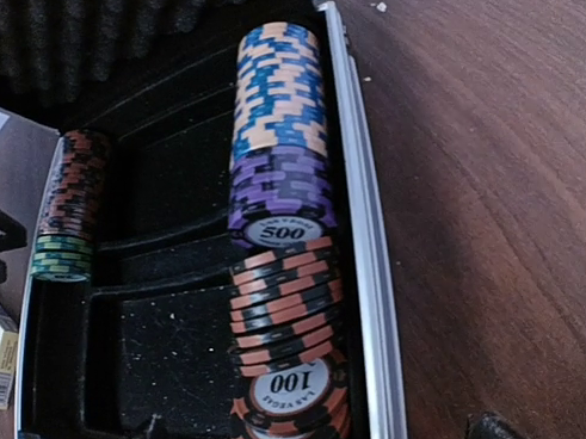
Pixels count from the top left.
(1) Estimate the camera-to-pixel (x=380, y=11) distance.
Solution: 202 millimeters
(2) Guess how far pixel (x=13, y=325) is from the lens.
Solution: 251 millimeters
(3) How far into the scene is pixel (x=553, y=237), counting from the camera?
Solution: 123 millimeters
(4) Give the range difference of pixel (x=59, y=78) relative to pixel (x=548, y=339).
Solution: 91 millimeters
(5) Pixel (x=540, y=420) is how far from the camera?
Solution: 103 millimeters
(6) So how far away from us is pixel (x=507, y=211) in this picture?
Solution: 134 millimeters
